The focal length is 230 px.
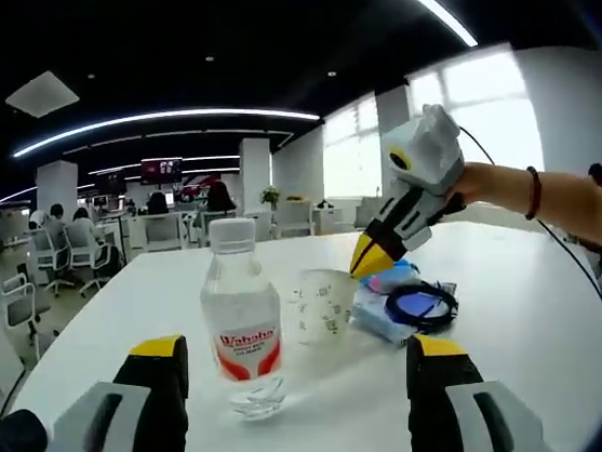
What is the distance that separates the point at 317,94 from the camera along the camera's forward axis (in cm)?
390.0

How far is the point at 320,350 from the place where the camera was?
0.861ft

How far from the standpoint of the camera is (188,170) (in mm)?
5338

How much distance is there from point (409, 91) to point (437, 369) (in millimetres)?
3622

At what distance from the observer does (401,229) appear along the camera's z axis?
0.752 feet

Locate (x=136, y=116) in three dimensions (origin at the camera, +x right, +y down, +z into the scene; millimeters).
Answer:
(-2999, -2030, 3001)

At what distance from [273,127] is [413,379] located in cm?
594.5

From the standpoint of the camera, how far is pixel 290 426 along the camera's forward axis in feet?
0.47

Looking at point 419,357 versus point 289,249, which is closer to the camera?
point 419,357

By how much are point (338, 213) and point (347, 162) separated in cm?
119.7

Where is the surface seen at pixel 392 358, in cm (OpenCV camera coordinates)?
(11.3, 16.2, 23.0)

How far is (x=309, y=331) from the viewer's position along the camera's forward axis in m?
0.25

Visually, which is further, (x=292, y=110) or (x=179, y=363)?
(x=292, y=110)

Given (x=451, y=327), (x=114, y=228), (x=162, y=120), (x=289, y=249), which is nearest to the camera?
(x=451, y=327)

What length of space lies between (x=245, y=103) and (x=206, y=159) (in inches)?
85.36

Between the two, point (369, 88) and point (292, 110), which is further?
point (292, 110)

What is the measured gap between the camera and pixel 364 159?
3881 mm

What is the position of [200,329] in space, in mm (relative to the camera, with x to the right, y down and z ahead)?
(-157, 159, 304)

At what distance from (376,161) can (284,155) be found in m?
3.49

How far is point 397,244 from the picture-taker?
0.23m

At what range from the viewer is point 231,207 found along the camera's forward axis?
2.72 meters

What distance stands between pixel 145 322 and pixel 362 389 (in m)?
0.35

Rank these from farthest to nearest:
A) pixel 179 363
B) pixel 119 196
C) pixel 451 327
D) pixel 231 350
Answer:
pixel 119 196 → pixel 451 327 → pixel 231 350 → pixel 179 363
